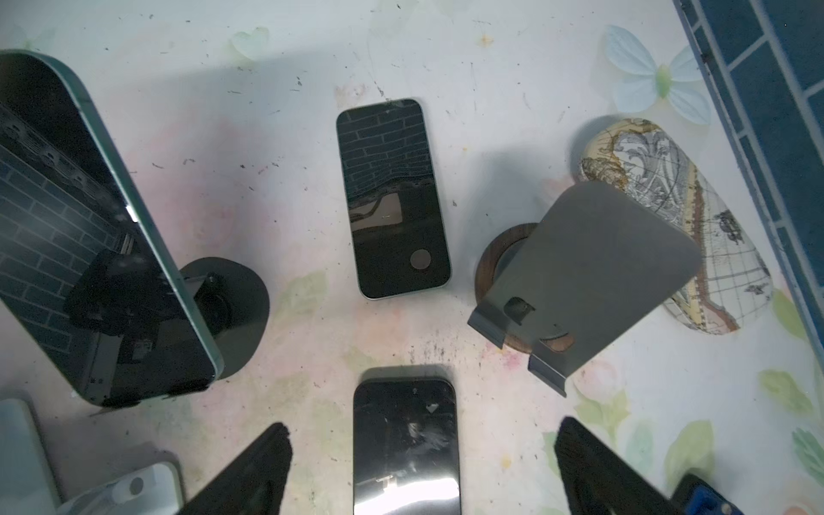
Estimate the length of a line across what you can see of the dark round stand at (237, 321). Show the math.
Actual size ≈ 7.8 cm
Edges: (215, 257), (250, 357)
Size in the image = sqrt((250 - 215)^2 + (357 - 257)^2) = 106 px
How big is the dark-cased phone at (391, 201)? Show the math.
Actual size ≈ 14.8 cm
Edges: (375, 105), (407, 292)
Size in the image = sqrt((407 - 375)^2 + (292 - 105)^2) = 190 px
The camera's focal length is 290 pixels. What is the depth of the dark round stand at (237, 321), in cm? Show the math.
Distance = focal length * actual size / size in the image = 290 * 7.8 / 106 = 21.3 cm
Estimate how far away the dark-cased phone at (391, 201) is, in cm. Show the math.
Distance = focal length * actual size / size in the image = 290 * 14.8 / 190 = 22.6 cm
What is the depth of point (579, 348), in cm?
17.0
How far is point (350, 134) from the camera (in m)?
0.238
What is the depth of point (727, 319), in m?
0.197
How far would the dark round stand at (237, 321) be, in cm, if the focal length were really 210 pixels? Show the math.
Distance = focal length * actual size / size in the image = 210 * 7.8 / 106 = 15.5 cm
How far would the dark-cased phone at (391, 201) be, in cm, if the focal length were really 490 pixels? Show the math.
Distance = focal length * actual size / size in the image = 490 * 14.8 / 190 = 38.2 cm
